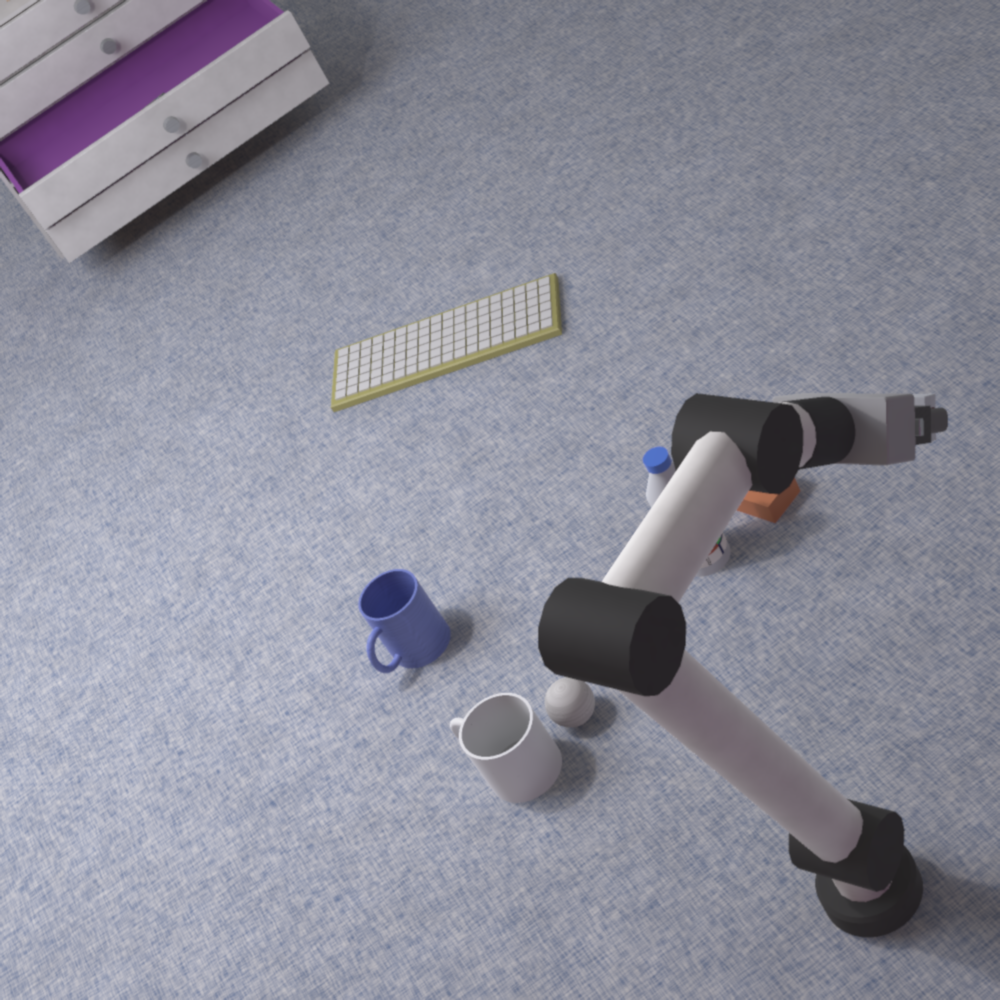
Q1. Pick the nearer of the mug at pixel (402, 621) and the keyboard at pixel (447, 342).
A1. mug

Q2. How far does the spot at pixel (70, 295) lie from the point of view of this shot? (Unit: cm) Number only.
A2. 317

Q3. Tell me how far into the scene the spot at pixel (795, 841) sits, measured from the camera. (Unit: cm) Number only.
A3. 168

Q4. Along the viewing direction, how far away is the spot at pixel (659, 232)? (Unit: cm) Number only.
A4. 260

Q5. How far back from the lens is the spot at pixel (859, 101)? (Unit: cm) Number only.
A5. 262

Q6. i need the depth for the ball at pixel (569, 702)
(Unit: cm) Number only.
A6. 200

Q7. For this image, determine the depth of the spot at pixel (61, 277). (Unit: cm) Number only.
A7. 323

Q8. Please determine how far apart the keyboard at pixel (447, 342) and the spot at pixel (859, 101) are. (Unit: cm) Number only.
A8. 69

